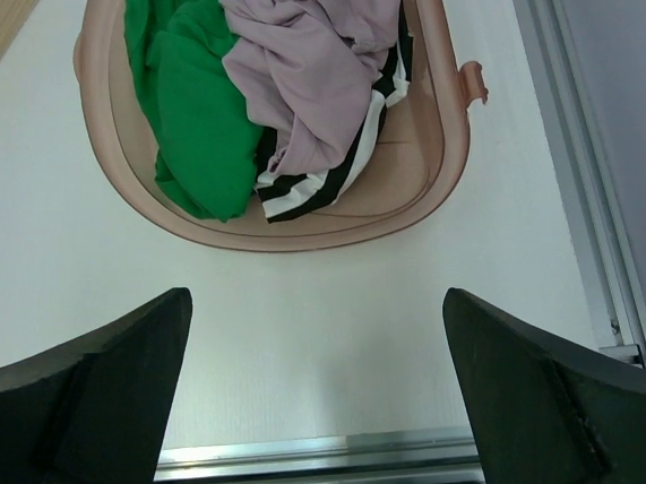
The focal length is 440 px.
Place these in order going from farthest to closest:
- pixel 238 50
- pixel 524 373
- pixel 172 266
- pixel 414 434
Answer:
pixel 172 266
pixel 414 434
pixel 238 50
pixel 524 373

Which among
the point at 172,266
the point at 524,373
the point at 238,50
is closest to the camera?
the point at 524,373

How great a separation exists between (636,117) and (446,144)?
0.23 m

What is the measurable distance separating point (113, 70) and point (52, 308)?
0.863ft

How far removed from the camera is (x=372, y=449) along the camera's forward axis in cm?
42.4

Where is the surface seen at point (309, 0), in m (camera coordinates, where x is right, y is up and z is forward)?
(-0.012, 0.215, 0.390)

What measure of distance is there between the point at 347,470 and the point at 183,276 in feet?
0.85

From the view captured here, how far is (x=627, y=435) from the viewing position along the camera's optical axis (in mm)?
61

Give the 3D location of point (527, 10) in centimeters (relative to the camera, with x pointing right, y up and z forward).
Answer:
(25.1, 28.4, 53.8)

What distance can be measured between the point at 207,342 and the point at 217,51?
28.7cm

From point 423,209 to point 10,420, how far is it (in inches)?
13.38

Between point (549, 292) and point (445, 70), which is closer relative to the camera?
point (445, 70)

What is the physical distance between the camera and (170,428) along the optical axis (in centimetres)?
44.2

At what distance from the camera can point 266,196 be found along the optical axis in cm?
42.4

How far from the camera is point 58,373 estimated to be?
77 mm

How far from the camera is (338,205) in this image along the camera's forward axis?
44.7 centimetres

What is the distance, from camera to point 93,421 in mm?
85

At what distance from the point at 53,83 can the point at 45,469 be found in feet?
2.02

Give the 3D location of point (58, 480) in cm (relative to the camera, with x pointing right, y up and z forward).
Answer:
(-4.5, -4.0, 7.4)

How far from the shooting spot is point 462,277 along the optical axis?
0.46m

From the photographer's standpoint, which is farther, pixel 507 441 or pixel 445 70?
pixel 445 70

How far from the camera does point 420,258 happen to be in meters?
0.46

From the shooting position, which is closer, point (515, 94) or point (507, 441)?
point (507, 441)
